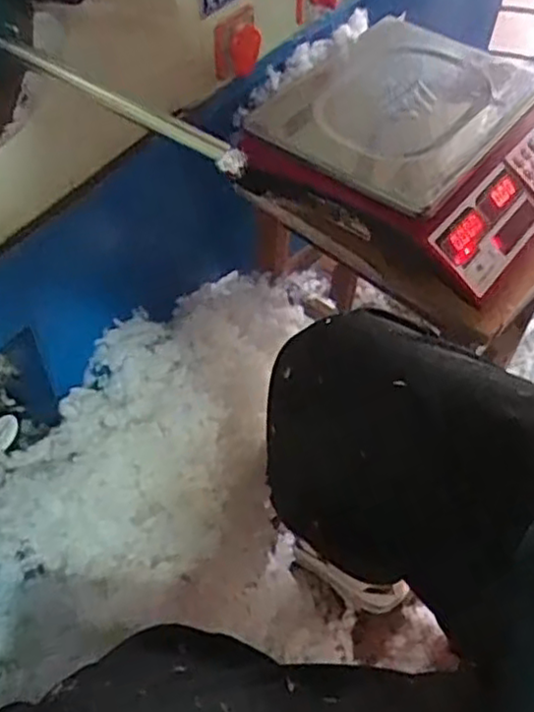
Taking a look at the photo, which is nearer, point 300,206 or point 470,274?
point 470,274

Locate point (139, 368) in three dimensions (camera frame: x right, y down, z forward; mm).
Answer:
(-135, 13, 745)

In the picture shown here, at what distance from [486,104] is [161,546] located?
0.577 metres

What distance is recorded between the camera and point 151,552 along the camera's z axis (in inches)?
26.72

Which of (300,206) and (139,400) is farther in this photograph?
(300,206)

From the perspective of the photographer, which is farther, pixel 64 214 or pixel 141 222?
pixel 141 222

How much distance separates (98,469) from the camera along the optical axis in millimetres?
659

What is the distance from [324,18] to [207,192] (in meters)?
0.262

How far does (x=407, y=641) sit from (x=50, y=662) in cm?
42.8

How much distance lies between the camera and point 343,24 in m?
0.849

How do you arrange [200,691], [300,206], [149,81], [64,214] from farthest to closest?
1. [300,206]
2. [149,81]
3. [64,214]
4. [200,691]

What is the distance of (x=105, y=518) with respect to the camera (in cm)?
65.0

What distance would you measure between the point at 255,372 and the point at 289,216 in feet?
0.601

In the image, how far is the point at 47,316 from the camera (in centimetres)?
75.9

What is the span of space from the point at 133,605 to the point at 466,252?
1.559 feet

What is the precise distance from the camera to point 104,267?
2.538 ft

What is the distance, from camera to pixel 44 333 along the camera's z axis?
77.8cm

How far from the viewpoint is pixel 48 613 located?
742 millimetres

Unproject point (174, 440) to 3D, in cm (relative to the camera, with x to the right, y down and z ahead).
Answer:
(-9.0, 8.2, 68.4)

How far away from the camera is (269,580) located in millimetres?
778

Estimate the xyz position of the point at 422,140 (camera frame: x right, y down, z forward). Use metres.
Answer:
(0.160, -0.222, 0.722)

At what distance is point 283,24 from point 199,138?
0.481m

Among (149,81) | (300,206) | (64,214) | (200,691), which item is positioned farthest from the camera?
(300,206)
